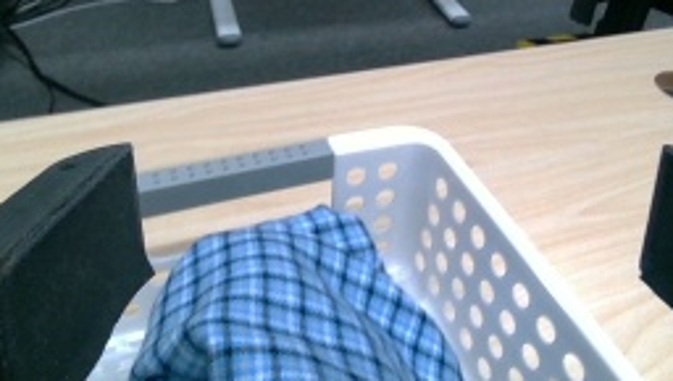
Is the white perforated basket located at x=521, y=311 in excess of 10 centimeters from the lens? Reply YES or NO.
YES.
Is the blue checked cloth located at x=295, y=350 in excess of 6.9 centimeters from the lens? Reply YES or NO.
YES.
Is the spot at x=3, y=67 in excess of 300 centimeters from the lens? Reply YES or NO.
NO.
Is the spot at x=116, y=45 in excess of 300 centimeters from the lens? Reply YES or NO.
NO.
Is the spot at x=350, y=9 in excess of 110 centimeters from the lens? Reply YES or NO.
YES.
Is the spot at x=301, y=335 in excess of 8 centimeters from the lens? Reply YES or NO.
YES.
